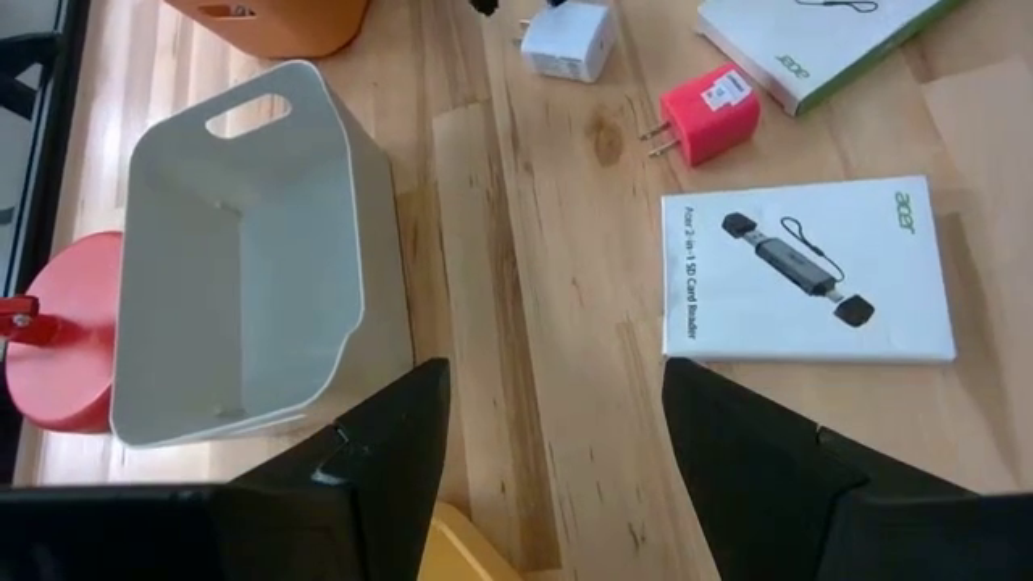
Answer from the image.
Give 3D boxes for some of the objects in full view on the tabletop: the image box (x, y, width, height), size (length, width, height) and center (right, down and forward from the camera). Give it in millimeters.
1. red charger plug: [639, 63, 121, 103]; [56, 33, 36]; [96, -84, 276] mm

